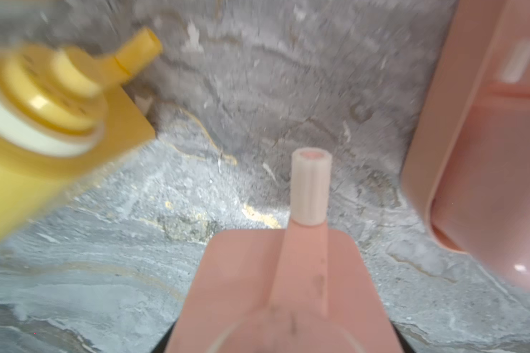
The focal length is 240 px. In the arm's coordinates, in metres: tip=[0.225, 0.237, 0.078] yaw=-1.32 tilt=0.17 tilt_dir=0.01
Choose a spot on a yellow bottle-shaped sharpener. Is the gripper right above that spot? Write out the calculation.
Yellow bottle-shaped sharpener: pixel (48, 118)
Where the gripper would land: (281, 211)
Offset right in the picture ≈ -0.073 m
Offset up in the picture ≈ 0.067 m
Picture right, in the arm's axes = (cos(yaw), sin(yaw)) = (cos(-1.32), sin(-1.32)) = (0.248, -0.969)
Picture up, in the arm's axes = (-sin(yaw), cos(yaw)) = (0.969, 0.248)
Move = offset right · picture right + offset up · picture up = -0.073 · (0.248, -0.969) + 0.067 · (0.969, 0.248) = (0.047, 0.087) m
Target = tip + move = (0.225, 0.237) + (0.047, 0.087) = (0.272, 0.324) m
Length of the move = √(0.047² + 0.087²) = 0.099 m
Lined up (within 0.02 m)? 0.099 ≥ 0.02, so no
